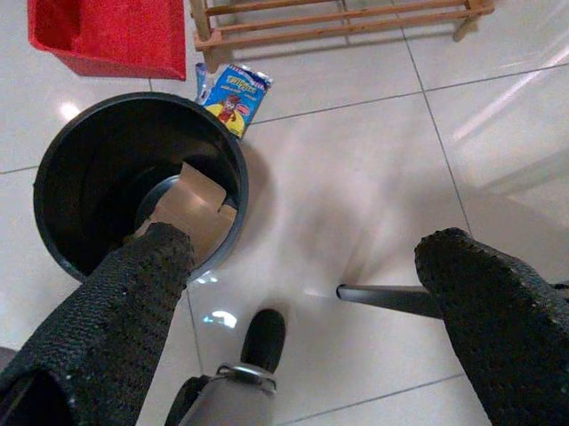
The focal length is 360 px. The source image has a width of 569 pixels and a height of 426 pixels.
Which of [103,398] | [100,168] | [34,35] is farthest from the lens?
[34,35]

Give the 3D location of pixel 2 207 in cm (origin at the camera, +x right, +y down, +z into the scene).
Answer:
(-54.6, -0.7, 69.3)

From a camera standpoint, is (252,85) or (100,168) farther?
(252,85)

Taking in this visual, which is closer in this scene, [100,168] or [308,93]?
[100,168]

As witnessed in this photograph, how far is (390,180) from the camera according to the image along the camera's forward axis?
2.372 feet

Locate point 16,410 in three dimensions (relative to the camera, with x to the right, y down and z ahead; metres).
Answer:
(-0.043, 0.032, 0.057)

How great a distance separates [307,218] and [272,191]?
88 millimetres

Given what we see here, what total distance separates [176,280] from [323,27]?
79.4cm

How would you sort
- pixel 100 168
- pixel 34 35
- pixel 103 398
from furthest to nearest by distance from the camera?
pixel 34 35 → pixel 100 168 → pixel 103 398

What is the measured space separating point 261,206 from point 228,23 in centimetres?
41.0

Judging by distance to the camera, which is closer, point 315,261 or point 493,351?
point 493,351

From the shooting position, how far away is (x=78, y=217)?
511 mm

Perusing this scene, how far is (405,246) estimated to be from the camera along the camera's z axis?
0.699 metres

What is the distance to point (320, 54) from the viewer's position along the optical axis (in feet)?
2.501

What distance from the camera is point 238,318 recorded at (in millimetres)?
665

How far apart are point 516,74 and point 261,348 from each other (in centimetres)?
78.1

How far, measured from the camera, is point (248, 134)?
28.70 inches

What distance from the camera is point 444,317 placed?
0.093 m

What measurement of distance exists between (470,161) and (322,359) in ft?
1.638

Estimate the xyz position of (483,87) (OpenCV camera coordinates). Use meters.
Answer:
(0.433, -0.267, 0.765)

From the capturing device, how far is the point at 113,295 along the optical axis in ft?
0.218

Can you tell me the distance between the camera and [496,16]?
2.598 feet

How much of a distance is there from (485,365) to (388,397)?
66.4 centimetres
